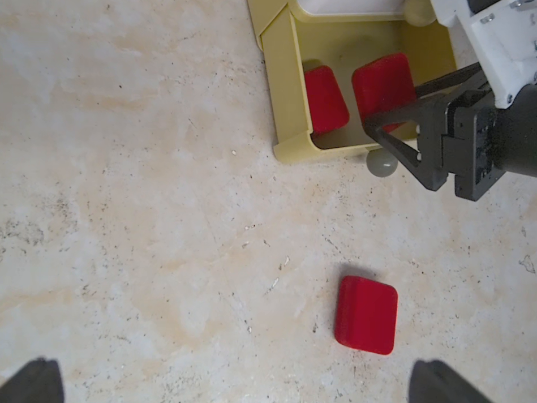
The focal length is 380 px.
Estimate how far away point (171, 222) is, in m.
0.308
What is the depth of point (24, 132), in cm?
27.9
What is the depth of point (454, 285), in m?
0.411
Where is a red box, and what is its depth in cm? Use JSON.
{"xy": [367, 299], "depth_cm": 34.0}
